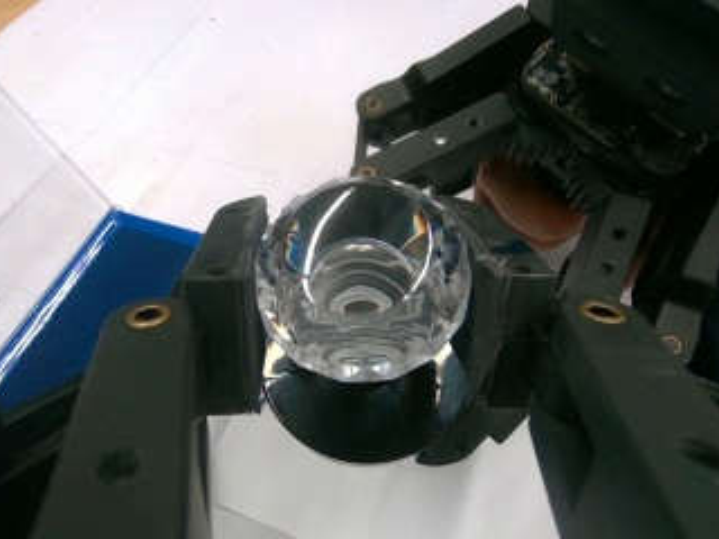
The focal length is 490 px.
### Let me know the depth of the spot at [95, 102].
~33 cm.

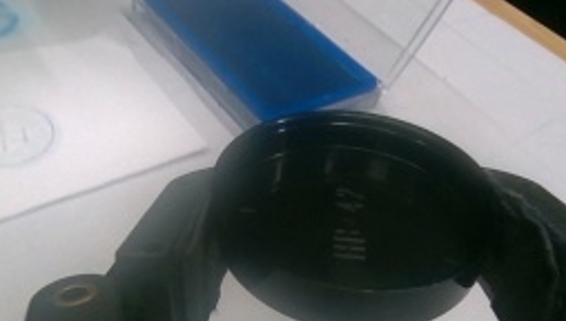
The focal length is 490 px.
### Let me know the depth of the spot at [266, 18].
~31 cm.

